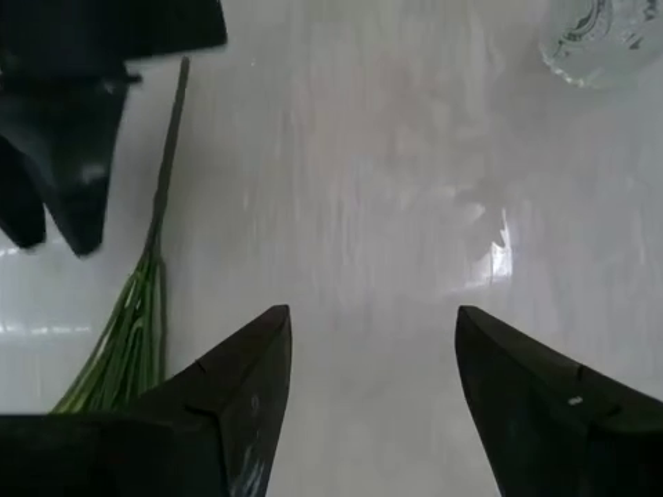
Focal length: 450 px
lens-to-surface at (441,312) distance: 217 mm.
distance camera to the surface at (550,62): 227 mm.
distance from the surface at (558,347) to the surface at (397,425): 85 mm.
